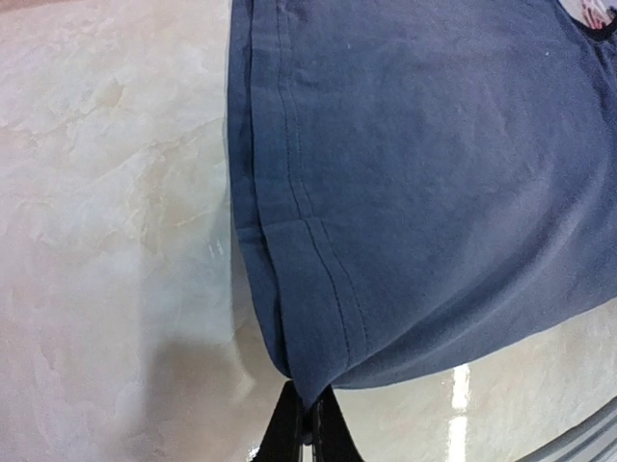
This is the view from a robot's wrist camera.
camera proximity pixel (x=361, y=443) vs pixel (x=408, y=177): pixel (x=361, y=443)
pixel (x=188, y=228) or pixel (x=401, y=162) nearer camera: pixel (x=188, y=228)
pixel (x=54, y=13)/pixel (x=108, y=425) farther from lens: pixel (x=54, y=13)
